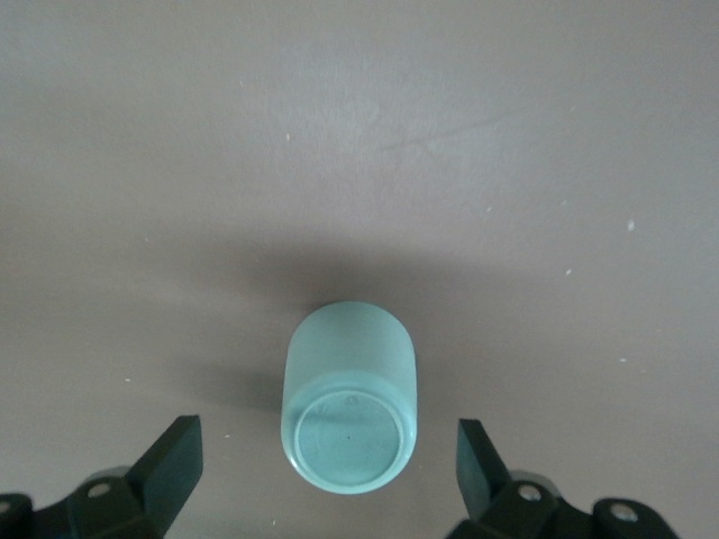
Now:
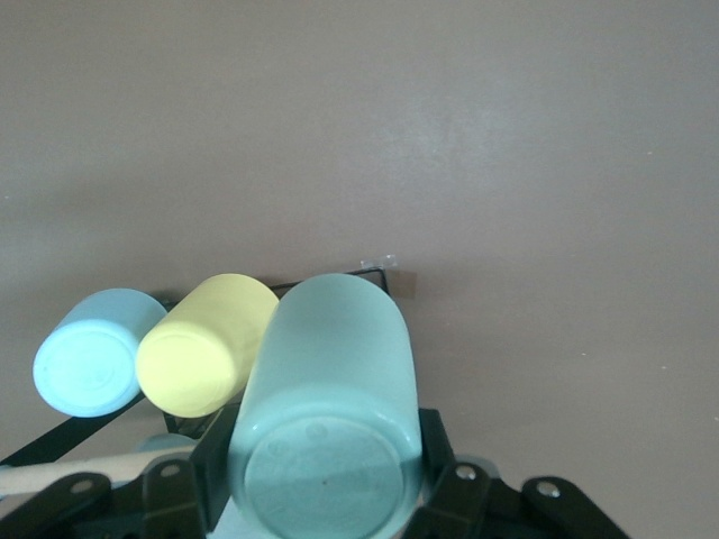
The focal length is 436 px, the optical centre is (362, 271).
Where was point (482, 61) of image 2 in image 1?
out of view
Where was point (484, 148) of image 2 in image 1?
[58, 29]
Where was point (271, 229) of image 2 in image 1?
out of view
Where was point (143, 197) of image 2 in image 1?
out of view
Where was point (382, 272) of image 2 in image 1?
out of view
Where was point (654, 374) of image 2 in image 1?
[208, 438]
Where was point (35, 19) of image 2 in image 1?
out of view
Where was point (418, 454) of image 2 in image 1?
moved
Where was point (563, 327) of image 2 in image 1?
[105, 331]
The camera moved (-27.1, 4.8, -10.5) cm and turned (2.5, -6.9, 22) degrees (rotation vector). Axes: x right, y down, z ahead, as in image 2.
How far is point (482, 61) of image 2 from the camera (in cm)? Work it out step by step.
Same point in image 1: out of view, so can't triangulate
Depth by eye ~ 35.1 cm
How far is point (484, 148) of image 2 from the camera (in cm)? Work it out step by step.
Same point in image 1: (58, 29)
Lens distortion: small
Without the rotation = (58, 29) rotated by (-2.5, 6.9, -22) degrees = (77, 179)
Shift in x = 77 - 484 = -407 px
Pixels from centre = 77 - 362 = -285 px
Depth = (focal length * move right - pixels from centre * move ahead) / shift = (436 * (-27.1) - (-285) * (-10.5)) / (-407) = (-11815.6 - 2992.5) / (-407) = -14808.1 / (-407) = 36.4 cm
